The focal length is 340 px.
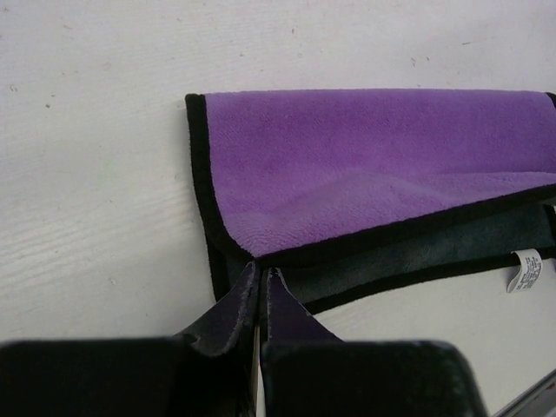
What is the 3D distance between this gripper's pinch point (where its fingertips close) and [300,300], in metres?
0.067

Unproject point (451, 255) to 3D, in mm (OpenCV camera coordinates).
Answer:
(120, 32, 240)

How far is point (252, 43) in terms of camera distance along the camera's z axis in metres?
0.228

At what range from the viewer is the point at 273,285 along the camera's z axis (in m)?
0.112

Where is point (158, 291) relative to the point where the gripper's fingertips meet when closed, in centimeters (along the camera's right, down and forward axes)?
(-6.1, 2.0, 3.9)

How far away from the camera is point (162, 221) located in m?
0.193

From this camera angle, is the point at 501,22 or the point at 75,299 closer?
the point at 75,299

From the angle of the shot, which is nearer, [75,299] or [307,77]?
[75,299]

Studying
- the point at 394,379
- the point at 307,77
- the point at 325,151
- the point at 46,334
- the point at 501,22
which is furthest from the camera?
the point at 501,22

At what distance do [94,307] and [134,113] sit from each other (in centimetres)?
11.1

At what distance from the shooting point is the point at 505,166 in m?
0.251

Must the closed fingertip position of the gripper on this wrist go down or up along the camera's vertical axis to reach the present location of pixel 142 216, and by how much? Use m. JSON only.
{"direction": "up", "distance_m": 0.021}

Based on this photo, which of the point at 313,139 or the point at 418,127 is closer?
the point at 313,139

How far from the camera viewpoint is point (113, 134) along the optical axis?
0.631 ft

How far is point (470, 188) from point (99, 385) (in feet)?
0.728

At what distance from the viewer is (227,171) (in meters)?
0.195

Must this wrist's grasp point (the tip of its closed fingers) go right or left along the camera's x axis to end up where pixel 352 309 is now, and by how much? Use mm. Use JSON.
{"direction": "right", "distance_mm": 53}

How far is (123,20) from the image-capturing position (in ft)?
0.669

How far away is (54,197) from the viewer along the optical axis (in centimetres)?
17.9

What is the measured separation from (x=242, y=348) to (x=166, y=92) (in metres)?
0.181

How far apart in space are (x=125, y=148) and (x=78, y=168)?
2.7cm

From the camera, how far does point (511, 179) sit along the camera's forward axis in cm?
21.6

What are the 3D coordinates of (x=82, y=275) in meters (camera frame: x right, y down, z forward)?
(-0.106, 0.034, 0.177)

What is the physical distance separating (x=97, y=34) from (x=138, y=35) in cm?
2.3

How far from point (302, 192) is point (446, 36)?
7.95 inches

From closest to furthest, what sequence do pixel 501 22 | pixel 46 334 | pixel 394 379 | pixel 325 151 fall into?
1. pixel 394 379
2. pixel 46 334
3. pixel 325 151
4. pixel 501 22

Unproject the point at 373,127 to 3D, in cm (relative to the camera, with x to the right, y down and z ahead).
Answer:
(5.8, -5.5, 22.1)
